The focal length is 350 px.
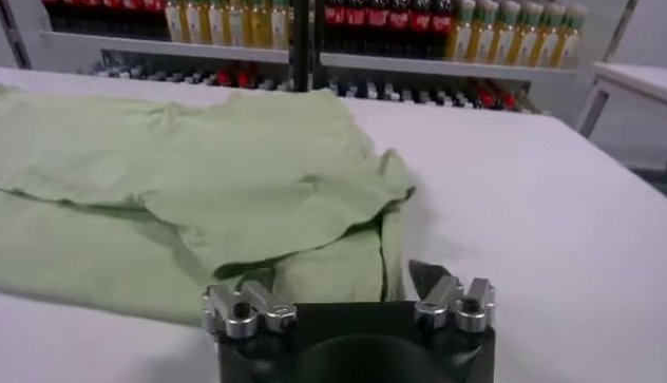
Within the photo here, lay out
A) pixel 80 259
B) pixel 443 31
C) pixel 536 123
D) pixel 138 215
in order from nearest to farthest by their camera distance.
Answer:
pixel 80 259 → pixel 138 215 → pixel 536 123 → pixel 443 31

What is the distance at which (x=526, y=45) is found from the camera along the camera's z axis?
1.175 metres

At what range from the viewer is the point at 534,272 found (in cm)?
25.9

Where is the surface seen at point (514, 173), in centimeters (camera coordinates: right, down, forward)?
(20.3, -2.0, 39.0)

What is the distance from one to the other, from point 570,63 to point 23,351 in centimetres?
150.1

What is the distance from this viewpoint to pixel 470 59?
1213 millimetres

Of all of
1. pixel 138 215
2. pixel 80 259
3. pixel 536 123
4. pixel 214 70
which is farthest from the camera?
pixel 214 70

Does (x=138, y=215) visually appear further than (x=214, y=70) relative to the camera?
No

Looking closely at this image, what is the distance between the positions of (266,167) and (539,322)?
0.268 metres

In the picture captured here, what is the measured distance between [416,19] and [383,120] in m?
0.841

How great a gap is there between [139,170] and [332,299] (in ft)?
0.789

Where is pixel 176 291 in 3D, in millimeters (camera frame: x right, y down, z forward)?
(-100, 64, 222)

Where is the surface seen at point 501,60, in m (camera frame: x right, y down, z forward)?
(0.582, -0.452, 1.203)

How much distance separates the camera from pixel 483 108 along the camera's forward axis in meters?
1.279

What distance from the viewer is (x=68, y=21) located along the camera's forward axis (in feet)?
4.090

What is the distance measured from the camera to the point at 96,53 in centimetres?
150.4

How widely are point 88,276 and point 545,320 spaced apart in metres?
0.299

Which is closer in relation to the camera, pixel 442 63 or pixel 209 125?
pixel 209 125

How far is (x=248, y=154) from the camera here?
382 mm

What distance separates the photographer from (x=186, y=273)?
0.236 m

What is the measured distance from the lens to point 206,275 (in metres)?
0.244

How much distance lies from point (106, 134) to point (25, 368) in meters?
0.298

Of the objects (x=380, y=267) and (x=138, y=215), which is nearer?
(x=380, y=267)
